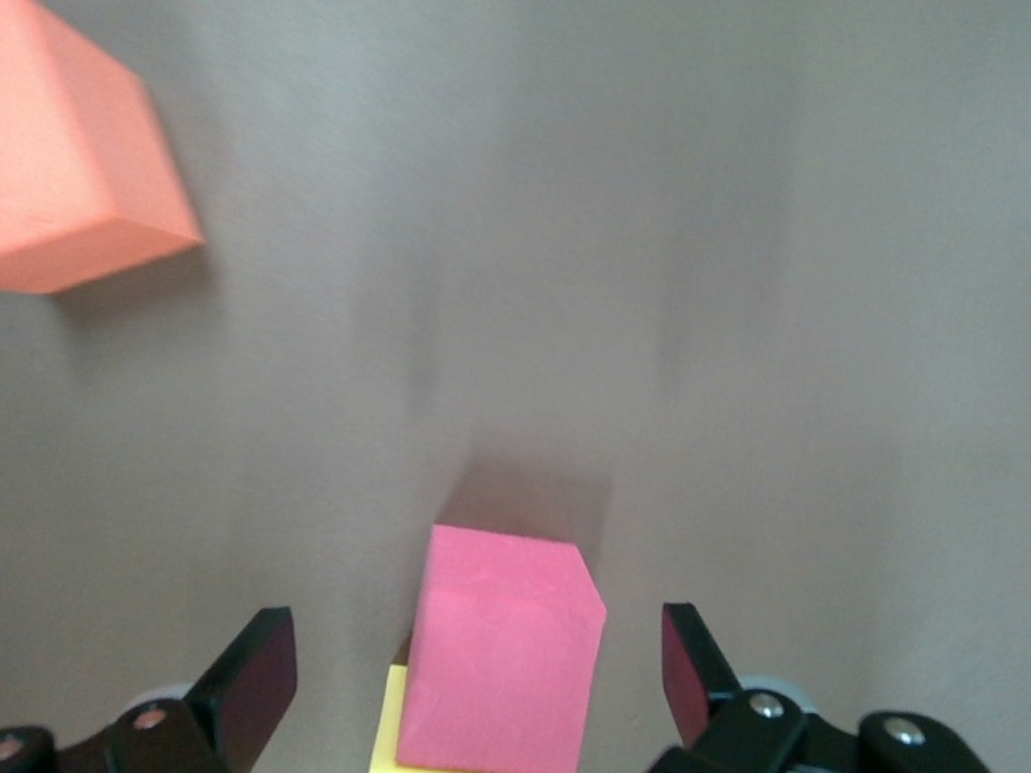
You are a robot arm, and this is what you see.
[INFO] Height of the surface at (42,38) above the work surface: 4.9cm
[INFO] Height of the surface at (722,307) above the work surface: 0.0cm
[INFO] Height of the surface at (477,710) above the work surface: 6.6cm
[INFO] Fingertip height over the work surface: 8.4cm
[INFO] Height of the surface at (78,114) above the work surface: 4.6cm
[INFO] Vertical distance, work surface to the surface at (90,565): 0.0cm
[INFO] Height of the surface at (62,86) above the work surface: 4.8cm
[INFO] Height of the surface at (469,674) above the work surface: 6.6cm
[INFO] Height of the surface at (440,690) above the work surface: 6.6cm
